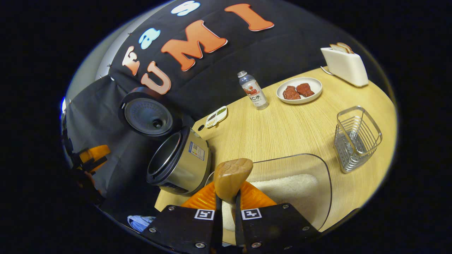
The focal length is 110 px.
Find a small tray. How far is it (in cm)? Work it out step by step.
Pixel: (216, 116)
Edge pixels: (205, 125), (227, 109)
Size in the image = sqrt((227 - 205)^2 + (125 - 109)^2) = 27 px
Actual size ≈ 16.8 cm
Depth = focal length * actual size / size in the image = 110 * 16.8 / 27 = 68.4 cm
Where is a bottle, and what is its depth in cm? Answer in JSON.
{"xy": [253, 90], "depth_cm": 40.3}
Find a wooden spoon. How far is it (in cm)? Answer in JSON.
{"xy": [230, 178], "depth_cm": 8.7}
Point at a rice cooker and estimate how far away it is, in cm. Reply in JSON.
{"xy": [182, 164], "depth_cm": 25.2}
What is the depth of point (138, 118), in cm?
33.7
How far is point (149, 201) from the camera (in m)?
0.55
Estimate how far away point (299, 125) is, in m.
0.28
